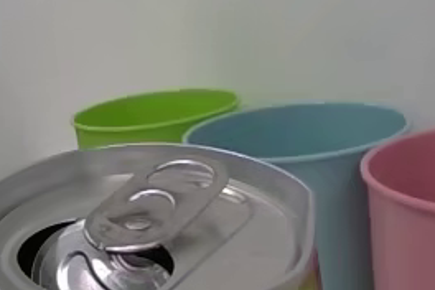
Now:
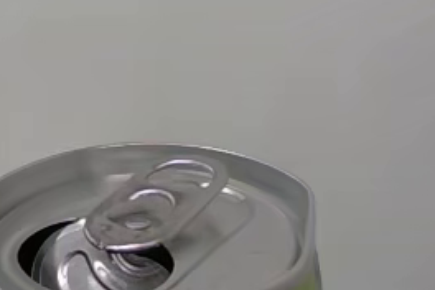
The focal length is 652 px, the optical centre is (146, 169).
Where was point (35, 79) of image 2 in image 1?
out of view
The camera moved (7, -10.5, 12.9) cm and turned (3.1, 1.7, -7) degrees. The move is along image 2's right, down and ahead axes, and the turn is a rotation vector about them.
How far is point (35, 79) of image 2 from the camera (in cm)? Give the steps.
Match in image 1: out of view, so can't triangulate
Estimated depth ≈ 71.4 cm
